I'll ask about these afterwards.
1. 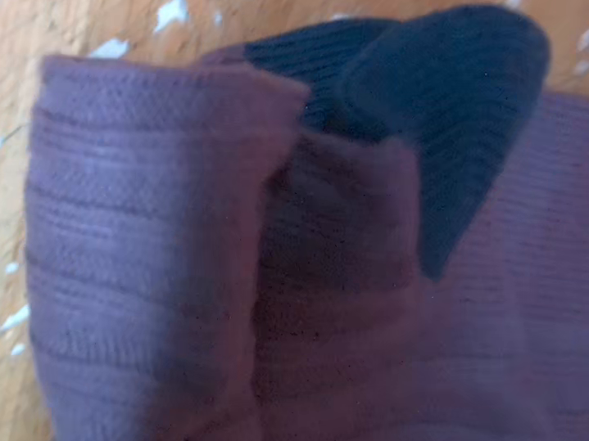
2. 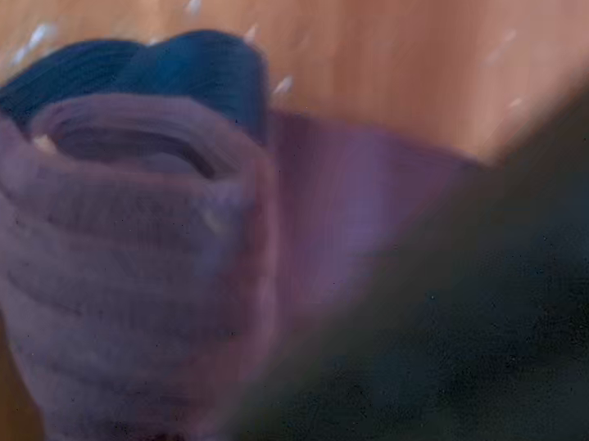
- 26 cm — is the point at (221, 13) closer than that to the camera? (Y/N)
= Y
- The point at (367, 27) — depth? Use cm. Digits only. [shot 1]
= 11.4
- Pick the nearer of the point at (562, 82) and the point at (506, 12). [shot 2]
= point at (506, 12)
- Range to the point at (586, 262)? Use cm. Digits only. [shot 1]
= 15.5
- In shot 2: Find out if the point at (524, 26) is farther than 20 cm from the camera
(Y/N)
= Y
